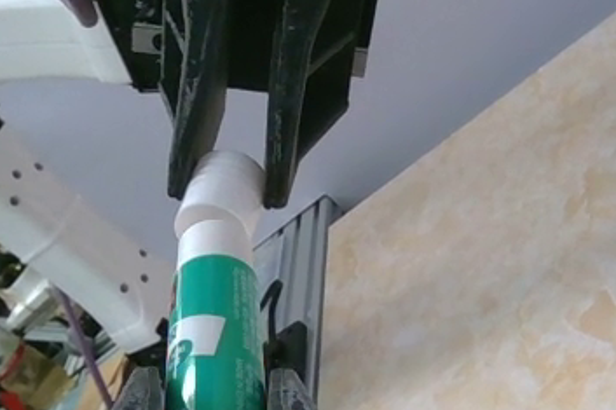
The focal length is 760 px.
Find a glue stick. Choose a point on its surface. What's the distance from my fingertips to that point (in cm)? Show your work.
Where the fingertips would meet: pixel (226, 385), depth ≈ 14.9 cm
Glue stick: pixel (212, 372), depth ≈ 13.7 cm
Forward = object depth - fingertip depth = 13.7 - 14.9 = -1.2 cm
Right of the fingertips ≈ -0.2 cm
Down from the fingertips ≈ -0.4 cm
Total distance = √(forward² + right² + down²) = √((-1.2)² + (-0.2)² + (-0.4)²) = 1.3 cm
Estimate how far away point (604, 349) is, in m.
0.44
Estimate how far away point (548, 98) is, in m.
0.65
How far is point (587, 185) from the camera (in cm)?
54.2
